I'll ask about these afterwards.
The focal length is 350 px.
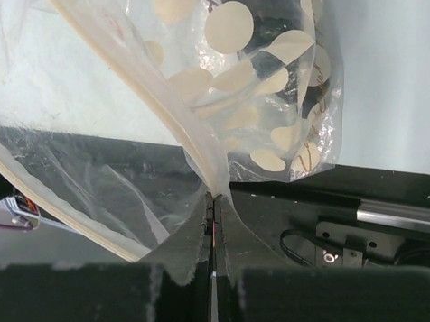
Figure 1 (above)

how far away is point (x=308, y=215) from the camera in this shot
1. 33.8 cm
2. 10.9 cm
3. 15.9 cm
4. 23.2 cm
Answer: 1. 33.8 cm
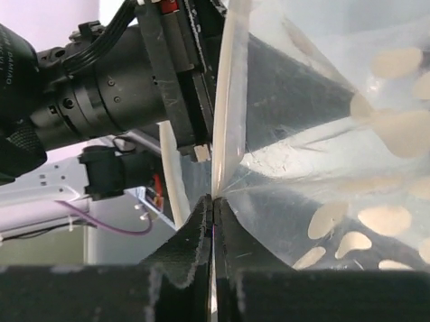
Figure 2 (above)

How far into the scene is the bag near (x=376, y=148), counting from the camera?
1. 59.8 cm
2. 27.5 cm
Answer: 2. 27.5 cm
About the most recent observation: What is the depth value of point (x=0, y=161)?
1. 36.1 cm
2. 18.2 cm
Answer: 2. 18.2 cm
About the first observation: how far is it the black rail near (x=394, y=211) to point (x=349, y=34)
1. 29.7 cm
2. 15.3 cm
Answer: 2. 15.3 cm
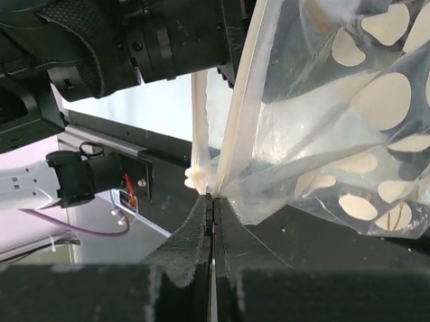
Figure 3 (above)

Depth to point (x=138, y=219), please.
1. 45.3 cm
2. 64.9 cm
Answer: 2. 64.9 cm
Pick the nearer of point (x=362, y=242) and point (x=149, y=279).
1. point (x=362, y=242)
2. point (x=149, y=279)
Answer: 2. point (x=149, y=279)
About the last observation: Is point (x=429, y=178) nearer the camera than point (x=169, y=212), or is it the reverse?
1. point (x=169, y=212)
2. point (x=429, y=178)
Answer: 2. point (x=429, y=178)
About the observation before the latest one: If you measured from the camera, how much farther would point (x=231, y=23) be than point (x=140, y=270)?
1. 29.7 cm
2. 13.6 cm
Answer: 2. 13.6 cm
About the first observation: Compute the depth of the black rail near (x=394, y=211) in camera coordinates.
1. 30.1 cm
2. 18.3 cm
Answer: 1. 30.1 cm
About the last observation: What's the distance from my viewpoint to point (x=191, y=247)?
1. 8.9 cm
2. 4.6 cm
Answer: 1. 8.9 cm
